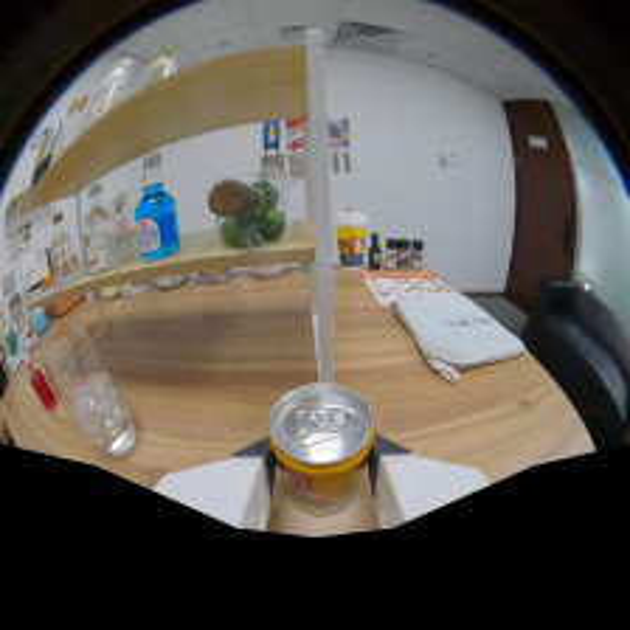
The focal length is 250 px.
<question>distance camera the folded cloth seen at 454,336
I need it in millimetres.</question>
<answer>310</answer>
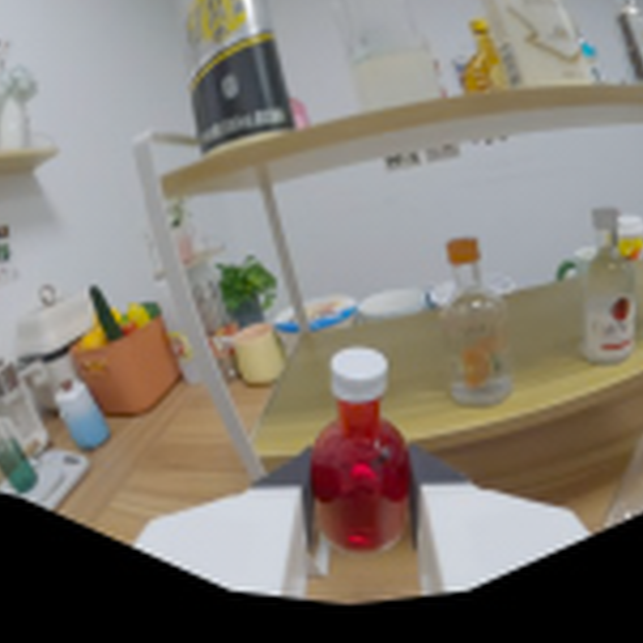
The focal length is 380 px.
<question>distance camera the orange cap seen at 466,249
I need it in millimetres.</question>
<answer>182</answer>
